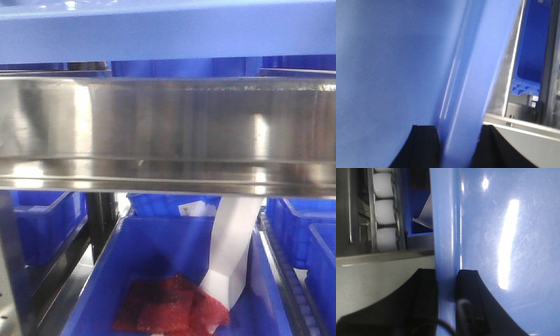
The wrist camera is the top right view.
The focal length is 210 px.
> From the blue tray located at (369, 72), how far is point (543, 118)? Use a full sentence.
In the real scene, the blue tray located at (369, 72) and point (543, 118) are separated by 184 mm, point to point.
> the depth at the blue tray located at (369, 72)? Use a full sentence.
The range from the camera to the blue tray located at (369, 72) is 189 mm.
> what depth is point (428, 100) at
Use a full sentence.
Looking through the camera, point (428, 100) is about 195 mm away.
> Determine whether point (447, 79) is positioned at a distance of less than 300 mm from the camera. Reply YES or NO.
YES
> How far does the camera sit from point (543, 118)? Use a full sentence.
In camera coordinates, point (543, 118) has a depth of 230 mm.
